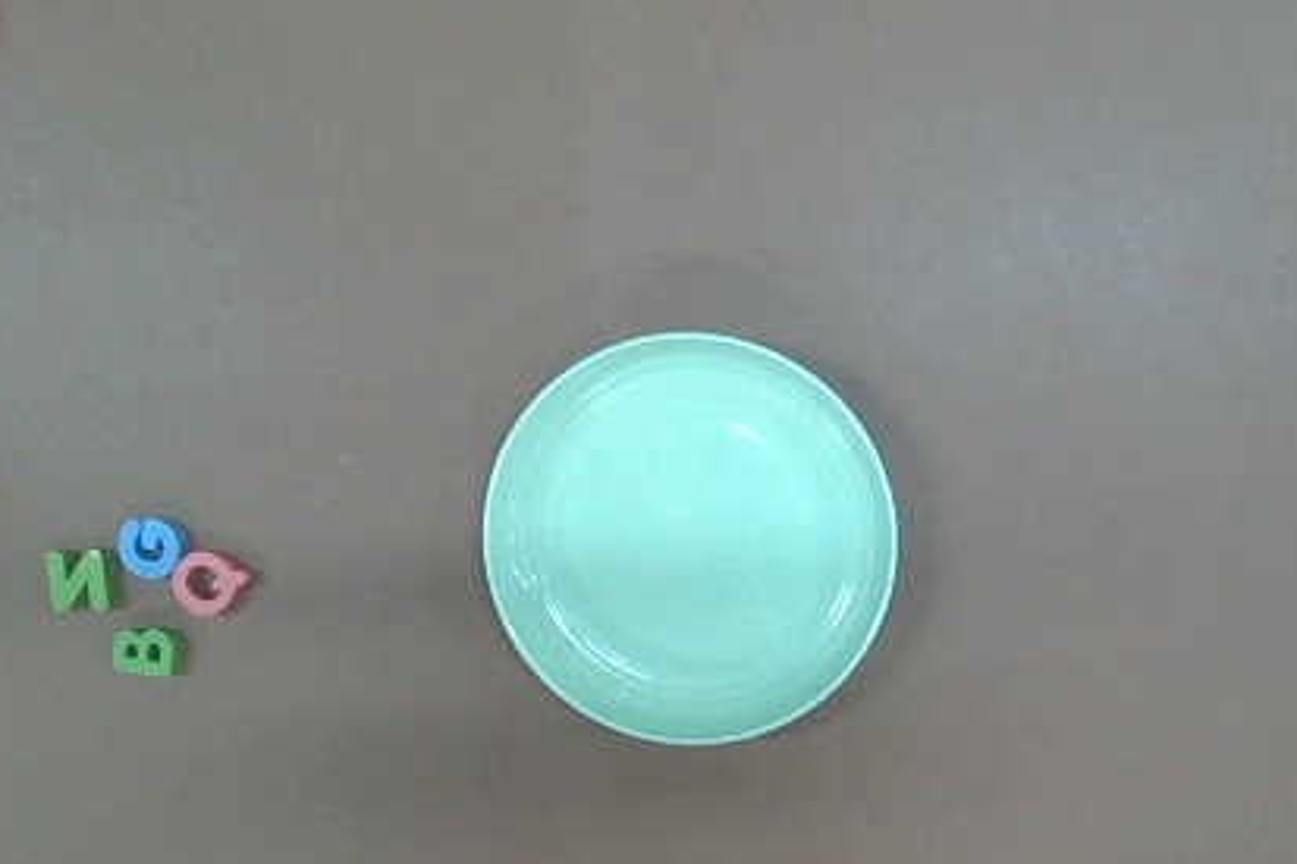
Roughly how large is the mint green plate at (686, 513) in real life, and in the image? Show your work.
Actual span ≈ 19.7 cm
Edges: (544, 391), (837, 685)
Span in pixels = √((837 - 544)² + (685 - 391)²) = 415 px
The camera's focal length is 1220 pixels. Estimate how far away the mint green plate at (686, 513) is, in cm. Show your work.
Depth = focal length · actual span / span in pixels = 1220 · 19.7 / 415 = 57.9 cm
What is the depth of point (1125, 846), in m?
0.62
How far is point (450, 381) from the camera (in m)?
0.60
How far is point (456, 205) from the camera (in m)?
0.58
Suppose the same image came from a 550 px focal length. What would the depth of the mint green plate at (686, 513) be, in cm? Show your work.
Depth = focal length · actual span / span in pixels = 550 · 19.7 / 415 = 26.1 cm
